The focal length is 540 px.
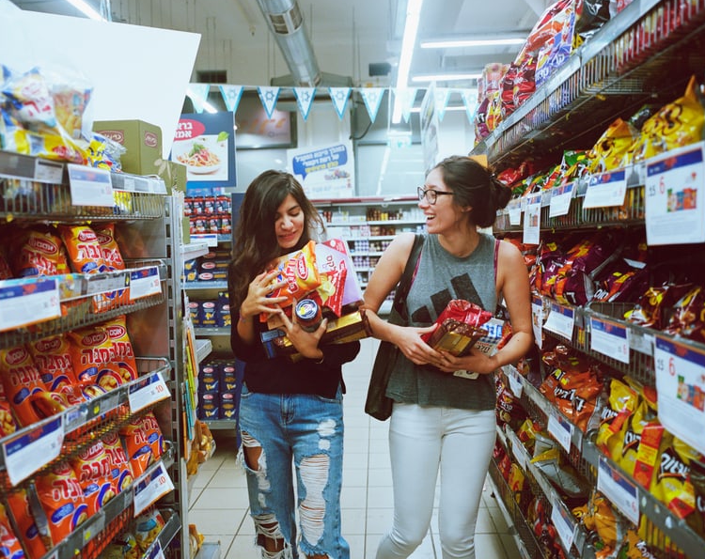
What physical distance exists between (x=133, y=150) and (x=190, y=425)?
38.9 inches

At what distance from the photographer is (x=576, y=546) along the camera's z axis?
5.54 feet

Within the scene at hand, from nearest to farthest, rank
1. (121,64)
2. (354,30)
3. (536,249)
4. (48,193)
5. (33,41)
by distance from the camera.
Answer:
(48,193) → (33,41) → (121,64) → (536,249) → (354,30)

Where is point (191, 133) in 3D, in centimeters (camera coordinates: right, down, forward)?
(-162, -147, 536)

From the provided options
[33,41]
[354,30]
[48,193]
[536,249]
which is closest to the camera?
[48,193]

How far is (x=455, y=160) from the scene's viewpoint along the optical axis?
1898 mm

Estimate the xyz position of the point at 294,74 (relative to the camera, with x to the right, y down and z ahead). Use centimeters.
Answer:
(-110, -389, 1012)

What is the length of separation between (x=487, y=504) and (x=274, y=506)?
1931mm

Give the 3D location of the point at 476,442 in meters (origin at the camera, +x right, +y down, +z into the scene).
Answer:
(0.42, 0.56, 1.88)

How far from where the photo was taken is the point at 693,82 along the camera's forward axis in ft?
3.74

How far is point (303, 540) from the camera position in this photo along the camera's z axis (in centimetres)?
188

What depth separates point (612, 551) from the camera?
154cm

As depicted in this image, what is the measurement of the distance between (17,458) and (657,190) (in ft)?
4.63

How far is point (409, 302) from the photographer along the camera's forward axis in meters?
1.93

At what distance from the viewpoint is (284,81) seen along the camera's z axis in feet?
38.1

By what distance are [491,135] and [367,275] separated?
7805 millimetres

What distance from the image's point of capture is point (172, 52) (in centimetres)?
207

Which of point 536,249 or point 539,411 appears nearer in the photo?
point 539,411

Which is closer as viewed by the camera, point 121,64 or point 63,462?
point 63,462

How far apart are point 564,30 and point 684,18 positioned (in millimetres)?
899

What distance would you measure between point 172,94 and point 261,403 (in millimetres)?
1242

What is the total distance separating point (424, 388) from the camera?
73.7 inches

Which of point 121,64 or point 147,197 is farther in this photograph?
point 121,64
